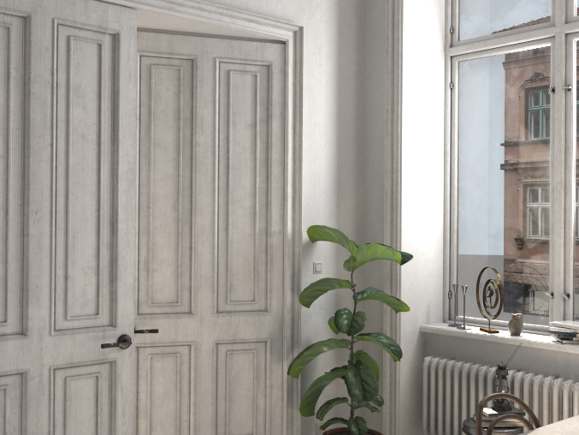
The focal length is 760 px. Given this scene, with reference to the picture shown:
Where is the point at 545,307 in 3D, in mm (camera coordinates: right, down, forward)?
(1644, 580, 4841)

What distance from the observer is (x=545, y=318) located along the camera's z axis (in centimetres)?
484

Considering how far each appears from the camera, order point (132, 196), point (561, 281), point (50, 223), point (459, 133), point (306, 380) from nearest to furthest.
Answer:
point (50, 223) < point (132, 196) < point (561, 281) < point (306, 380) < point (459, 133)

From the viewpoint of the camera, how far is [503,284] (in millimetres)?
5077

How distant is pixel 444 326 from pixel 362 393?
3.03ft

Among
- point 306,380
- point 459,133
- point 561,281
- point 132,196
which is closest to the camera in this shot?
point 132,196

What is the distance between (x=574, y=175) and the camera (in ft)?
15.4

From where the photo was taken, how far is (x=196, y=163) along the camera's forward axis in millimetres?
4730

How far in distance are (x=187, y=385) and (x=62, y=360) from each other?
1.01 meters

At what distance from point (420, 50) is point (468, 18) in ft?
1.45

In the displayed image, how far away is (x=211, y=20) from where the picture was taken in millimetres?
4509

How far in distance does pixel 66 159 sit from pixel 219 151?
1.10m

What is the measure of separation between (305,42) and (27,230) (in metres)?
2.23

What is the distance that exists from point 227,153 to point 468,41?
190cm

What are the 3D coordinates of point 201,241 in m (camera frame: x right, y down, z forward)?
(-0.55, 0.15, 4.74)

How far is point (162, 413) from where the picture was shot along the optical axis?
468 centimetres

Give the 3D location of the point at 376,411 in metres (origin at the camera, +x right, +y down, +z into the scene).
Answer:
(0.57, 1.26, 4.92)

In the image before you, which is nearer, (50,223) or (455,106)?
(50,223)

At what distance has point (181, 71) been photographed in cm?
472

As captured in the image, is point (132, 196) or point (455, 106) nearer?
point (132, 196)

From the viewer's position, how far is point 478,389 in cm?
478

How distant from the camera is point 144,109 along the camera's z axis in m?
4.66

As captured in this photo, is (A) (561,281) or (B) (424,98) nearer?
(A) (561,281)
